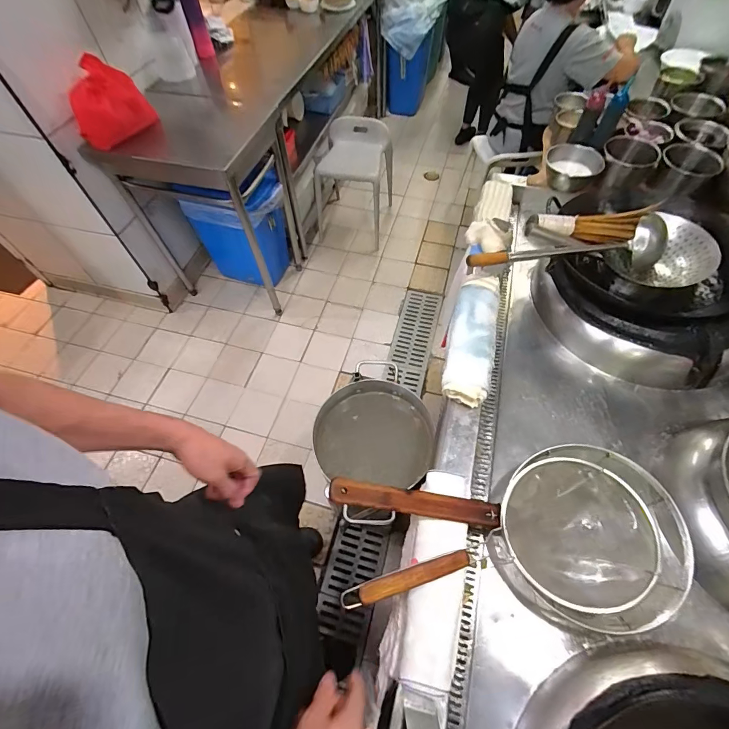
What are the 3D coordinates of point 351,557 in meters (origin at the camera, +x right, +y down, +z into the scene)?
(-0.049, 0.710, 1.356)

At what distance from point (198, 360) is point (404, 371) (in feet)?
3.30

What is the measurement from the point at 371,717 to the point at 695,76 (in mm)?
1952

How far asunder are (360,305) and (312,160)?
79.2cm

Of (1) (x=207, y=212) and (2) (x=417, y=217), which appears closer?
(1) (x=207, y=212)

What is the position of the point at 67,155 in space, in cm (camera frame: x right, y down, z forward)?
(-105.7, -74.4, 131.3)

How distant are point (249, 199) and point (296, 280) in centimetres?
61.5

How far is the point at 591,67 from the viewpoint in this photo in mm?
1386

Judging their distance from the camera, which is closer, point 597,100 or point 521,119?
point 597,100

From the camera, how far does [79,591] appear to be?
19.9cm

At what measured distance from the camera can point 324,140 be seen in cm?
197.2

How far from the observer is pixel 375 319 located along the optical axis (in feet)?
6.28

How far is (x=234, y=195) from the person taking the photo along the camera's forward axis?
1370mm

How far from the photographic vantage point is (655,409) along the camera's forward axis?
0.84 meters

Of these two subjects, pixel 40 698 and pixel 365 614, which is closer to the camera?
pixel 40 698

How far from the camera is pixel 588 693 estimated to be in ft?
1.77

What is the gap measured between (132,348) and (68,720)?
196.7cm

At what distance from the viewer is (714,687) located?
0.51 m

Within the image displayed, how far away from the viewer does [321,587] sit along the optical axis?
1.31 m

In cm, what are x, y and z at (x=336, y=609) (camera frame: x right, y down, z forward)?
(-9.7, 83.9, 126.3)

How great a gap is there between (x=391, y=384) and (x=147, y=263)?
4.628ft

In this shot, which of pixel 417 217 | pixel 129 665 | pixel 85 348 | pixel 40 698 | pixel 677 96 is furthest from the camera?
pixel 417 217

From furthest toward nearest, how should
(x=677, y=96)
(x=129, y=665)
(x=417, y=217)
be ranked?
(x=417, y=217)
(x=677, y=96)
(x=129, y=665)
